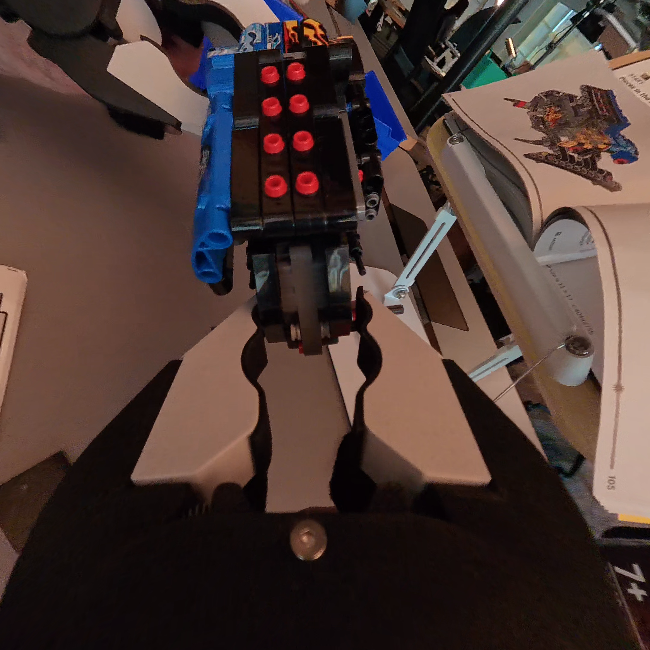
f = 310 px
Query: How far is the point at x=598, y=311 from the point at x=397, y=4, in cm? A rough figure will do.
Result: about 539cm
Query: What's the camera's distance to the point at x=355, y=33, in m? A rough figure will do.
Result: about 1.04m
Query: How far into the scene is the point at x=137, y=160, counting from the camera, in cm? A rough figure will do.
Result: about 29cm
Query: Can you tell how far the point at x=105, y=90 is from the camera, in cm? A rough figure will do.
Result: about 16cm
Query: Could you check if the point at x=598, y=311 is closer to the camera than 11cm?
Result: nope
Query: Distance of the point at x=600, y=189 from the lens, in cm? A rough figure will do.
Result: about 19cm
